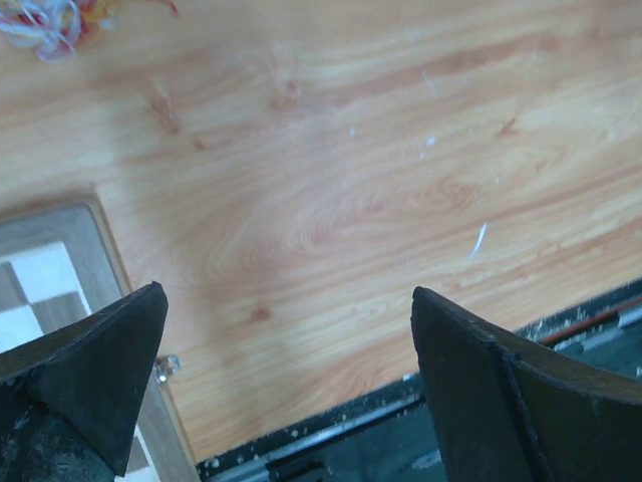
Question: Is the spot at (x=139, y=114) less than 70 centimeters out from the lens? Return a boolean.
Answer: True

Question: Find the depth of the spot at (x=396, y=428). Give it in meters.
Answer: 0.431 meters from the camera.

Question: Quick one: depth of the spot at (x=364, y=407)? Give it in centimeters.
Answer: Approximately 41.5 centimeters.

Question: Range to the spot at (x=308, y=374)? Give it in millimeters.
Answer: Somewhere near 382 millimeters.

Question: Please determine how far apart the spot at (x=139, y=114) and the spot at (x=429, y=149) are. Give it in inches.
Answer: Roughly 8.9 inches.

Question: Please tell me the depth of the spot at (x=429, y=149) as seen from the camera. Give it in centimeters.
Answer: Depth: 36.3 centimeters.

